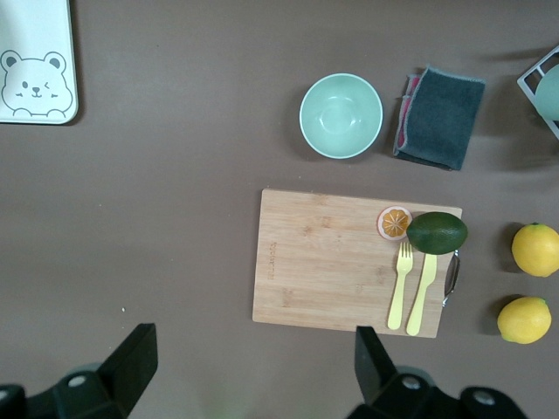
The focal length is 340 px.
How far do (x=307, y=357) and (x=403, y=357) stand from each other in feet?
0.572

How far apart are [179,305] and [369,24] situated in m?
0.564

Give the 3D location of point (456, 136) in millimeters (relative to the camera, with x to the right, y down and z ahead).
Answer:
(270, -115, 518)

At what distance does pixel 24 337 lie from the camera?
0.631 metres

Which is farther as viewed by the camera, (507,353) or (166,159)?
(507,353)

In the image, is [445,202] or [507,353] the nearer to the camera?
[445,202]

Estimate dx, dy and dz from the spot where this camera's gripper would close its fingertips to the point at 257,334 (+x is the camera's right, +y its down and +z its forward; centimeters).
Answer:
(-3.4, 16.7, 45.3)

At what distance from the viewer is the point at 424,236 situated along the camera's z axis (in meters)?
0.504

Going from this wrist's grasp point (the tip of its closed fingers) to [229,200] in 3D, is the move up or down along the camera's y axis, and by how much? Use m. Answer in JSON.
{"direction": "up", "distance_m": 0.078}

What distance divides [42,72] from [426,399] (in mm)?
669

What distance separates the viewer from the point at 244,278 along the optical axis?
1.955ft

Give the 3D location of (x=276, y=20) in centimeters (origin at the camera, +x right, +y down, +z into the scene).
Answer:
(-0.8, -29.1, 51.3)

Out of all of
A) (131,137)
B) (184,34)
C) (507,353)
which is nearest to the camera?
(184,34)

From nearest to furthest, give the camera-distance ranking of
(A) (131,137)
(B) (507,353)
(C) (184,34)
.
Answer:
(C) (184,34), (A) (131,137), (B) (507,353)

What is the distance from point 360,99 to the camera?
19.80 inches

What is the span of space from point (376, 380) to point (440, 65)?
0.536 m

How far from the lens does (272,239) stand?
566mm

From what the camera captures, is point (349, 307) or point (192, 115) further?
point (349, 307)

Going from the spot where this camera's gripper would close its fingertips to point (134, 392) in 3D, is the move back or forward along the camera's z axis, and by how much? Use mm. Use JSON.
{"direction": "back", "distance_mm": 36}

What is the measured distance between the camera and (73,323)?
24.53 inches

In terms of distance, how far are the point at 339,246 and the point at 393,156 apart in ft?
0.561

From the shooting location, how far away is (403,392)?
10.0 cm

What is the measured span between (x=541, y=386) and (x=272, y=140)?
2.177 feet

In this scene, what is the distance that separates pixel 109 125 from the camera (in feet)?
1.809

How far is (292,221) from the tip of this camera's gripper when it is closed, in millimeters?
398

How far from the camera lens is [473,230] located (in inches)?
22.24

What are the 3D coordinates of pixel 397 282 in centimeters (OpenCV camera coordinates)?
(19.7, 12.1, 57.0)
